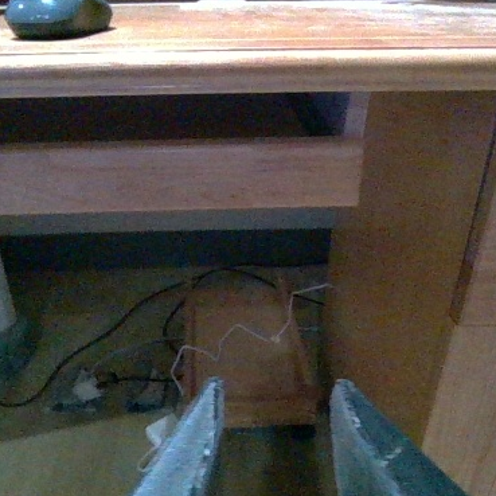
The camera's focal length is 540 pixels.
shift to point the fingers at the mouse (millimeters; positive means right and up): [-146, 45]
forward reach from the gripper tips to the mouse (millimeters): 371
